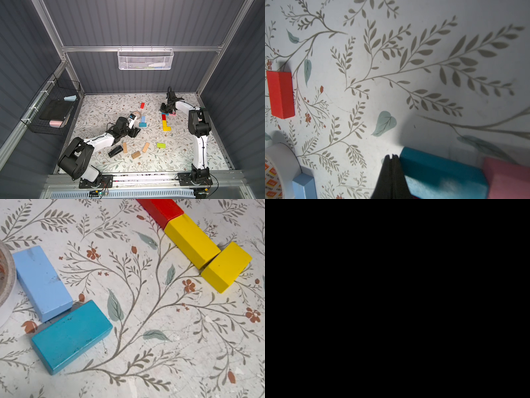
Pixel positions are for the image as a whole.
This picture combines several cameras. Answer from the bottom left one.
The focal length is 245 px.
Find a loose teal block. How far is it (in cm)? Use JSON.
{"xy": [71, 336], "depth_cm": 18.9}
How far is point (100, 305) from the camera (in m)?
0.224
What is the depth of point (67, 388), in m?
0.185
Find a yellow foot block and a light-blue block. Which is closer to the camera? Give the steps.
Yellow foot block: pixel (226, 266), depth ≈ 26.4 cm
Light-blue block: pixel (41, 283), depth ≈ 20.3 cm
Depths: 20.3 < 26.4
Answer: light-blue block
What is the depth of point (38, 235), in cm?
24.2
